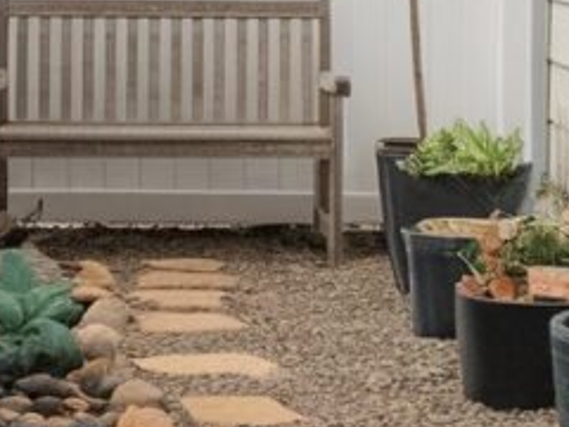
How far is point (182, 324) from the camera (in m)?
6.025
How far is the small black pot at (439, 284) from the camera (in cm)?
575.0
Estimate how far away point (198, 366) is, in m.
5.418
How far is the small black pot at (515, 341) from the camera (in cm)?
493.0
